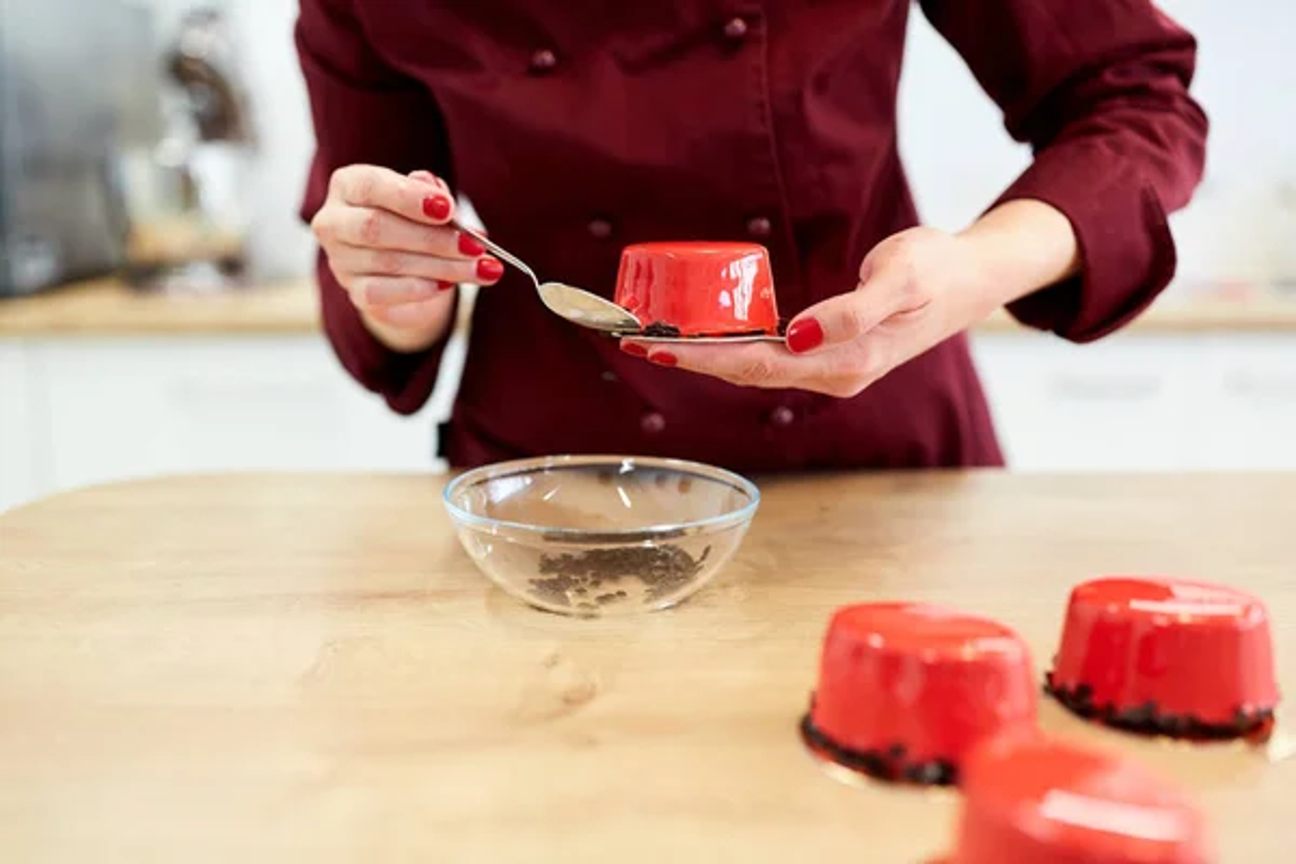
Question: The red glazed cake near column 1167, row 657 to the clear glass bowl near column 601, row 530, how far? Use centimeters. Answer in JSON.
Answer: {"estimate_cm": 25.8}

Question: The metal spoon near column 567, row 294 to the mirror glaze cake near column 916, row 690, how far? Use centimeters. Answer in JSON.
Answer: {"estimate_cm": 33.5}

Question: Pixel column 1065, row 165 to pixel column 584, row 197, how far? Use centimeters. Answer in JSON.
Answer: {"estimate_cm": 27.4}

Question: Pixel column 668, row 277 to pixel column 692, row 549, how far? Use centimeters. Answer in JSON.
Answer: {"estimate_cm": 15.4}

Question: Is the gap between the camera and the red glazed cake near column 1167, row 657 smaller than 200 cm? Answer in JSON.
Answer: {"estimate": true}

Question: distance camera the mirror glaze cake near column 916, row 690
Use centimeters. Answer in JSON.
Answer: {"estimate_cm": 77.5}

